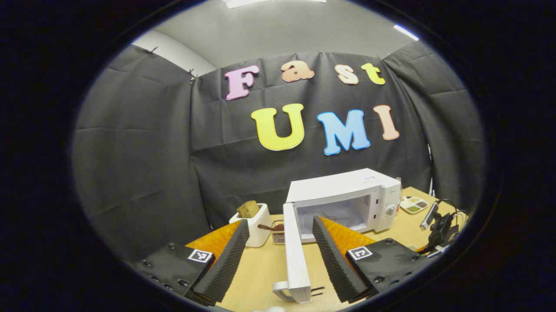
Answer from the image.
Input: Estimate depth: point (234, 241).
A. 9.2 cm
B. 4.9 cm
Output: A
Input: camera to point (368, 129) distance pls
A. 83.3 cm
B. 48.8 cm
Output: A
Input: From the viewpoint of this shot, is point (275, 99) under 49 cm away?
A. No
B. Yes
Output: A
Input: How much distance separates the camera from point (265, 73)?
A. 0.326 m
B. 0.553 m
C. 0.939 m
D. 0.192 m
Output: C
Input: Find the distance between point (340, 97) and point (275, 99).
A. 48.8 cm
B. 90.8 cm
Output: A
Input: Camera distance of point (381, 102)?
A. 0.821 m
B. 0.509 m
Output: A
